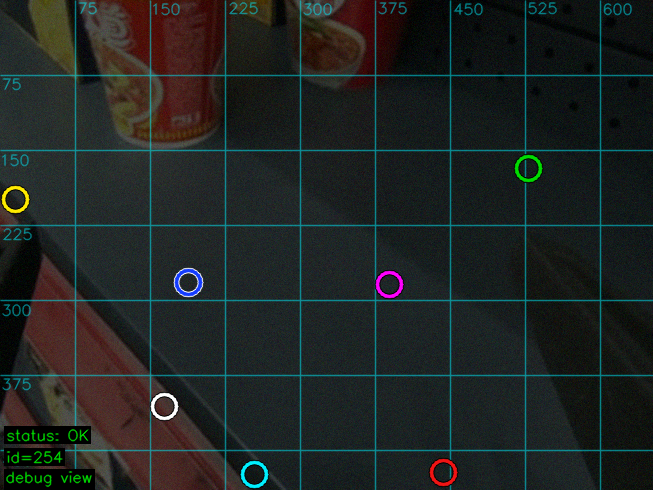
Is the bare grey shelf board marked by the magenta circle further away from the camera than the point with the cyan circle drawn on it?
Yes.
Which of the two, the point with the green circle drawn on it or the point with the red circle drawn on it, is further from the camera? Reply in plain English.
The point with the green circle drawn on it is the farther one.
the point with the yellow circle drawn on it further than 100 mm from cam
Yes.
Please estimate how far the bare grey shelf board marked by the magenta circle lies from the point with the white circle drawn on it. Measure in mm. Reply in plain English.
Roughly 117 mm in a straight line.
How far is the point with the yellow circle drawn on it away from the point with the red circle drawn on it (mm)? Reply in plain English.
I'd say 248 mm.
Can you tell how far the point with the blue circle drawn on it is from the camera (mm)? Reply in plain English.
Looks like 282 mm.
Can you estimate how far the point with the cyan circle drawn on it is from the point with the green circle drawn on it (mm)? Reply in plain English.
Somewhere around 240 mm.
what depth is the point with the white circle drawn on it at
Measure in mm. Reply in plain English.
Somewhere near 238 mm.
